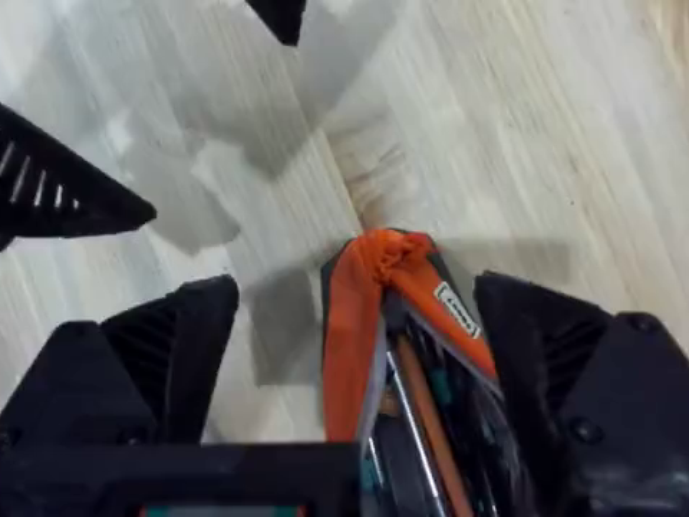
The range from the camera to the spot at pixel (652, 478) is 10 cm.
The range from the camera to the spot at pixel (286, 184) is 35 cm.
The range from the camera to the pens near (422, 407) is 31 cm.
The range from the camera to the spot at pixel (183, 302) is 16 cm.
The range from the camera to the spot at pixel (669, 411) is 11 cm.
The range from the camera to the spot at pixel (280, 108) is 35 cm.
